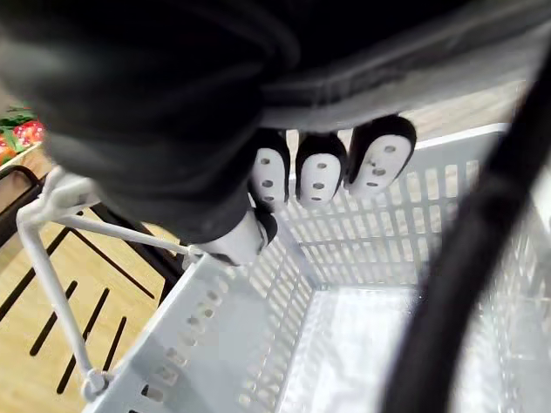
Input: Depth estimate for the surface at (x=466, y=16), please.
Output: Somewhere near 2.1 inches.
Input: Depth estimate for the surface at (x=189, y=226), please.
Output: Somewhere near 3.1 inches.
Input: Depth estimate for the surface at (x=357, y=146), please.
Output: Somewhere near 3.6 inches.
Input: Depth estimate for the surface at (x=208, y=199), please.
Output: Somewhere near 2.9 inches.
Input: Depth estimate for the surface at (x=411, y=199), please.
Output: Somewhere near 9.7 inches.
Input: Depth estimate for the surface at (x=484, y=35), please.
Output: Somewhere near 2.2 inches.
